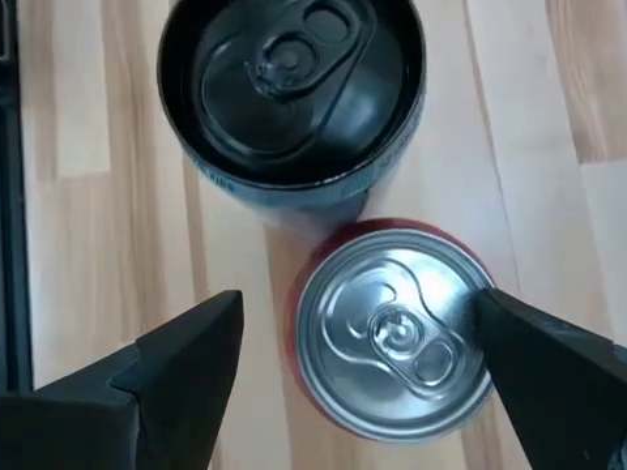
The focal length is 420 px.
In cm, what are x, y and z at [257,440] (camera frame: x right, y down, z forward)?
(-2.9, 10.9, 22.5)

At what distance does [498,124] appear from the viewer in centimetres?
22.9

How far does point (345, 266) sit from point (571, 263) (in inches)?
6.65

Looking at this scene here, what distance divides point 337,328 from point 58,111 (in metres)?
0.233

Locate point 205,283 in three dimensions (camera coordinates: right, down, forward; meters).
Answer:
(-0.059, 0.027, 0.235)

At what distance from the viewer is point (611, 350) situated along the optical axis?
0.072 m

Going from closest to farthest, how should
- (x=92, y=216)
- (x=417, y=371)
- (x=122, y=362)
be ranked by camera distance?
(x=122, y=362)
(x=417, y=371)
(x=92, y=216)

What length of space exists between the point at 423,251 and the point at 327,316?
0.099ft

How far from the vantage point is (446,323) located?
0.351 feet

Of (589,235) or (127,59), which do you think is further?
(127,59)

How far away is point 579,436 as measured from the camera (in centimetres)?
6.9

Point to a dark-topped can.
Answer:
[288, 90]

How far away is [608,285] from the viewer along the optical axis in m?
0.217

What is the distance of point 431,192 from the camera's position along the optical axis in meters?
0.229

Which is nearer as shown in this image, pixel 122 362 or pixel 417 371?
pixel 122 362

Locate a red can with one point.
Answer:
[393, 332]

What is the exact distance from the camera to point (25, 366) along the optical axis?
0.783 feet

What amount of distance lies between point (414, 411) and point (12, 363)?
23.8cm

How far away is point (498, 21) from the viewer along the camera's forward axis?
0.235 metres
